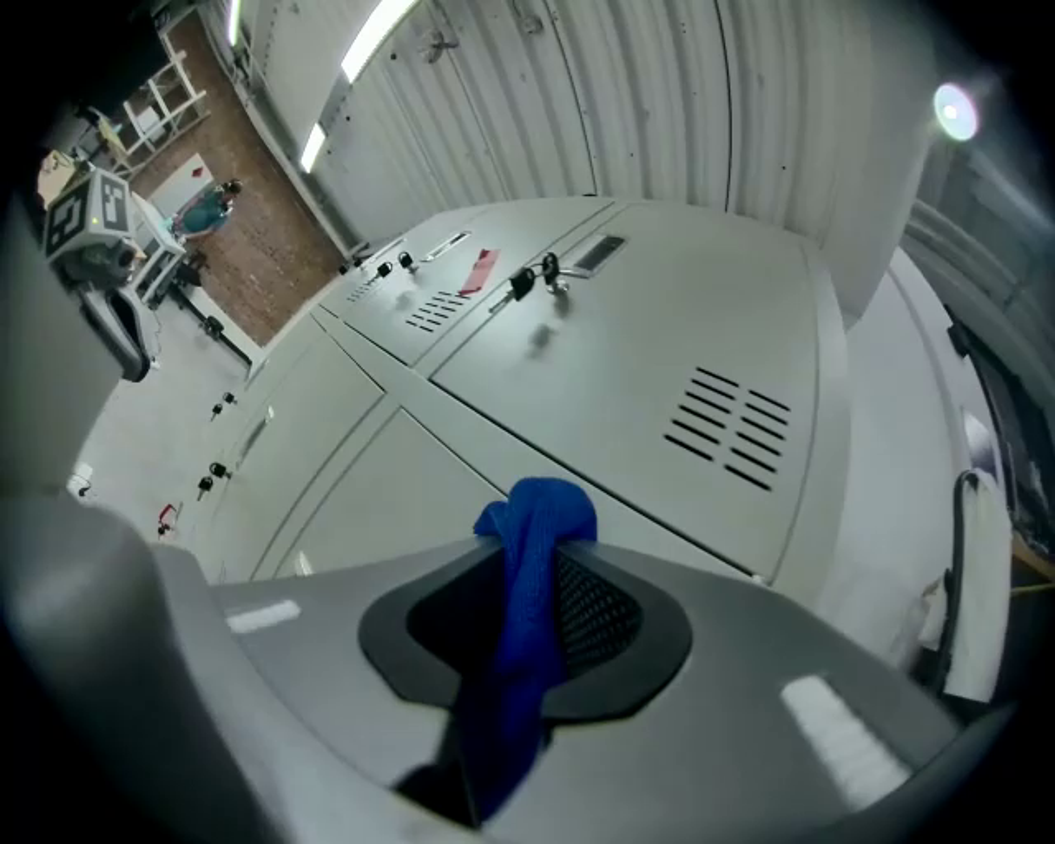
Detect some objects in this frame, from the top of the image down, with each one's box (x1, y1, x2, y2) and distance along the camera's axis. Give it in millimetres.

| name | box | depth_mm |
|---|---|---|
| grey metal locker | [432, 204, 818, 577] | 135 |
| red tape strip | [460, 249, 499, 295] | 280 |

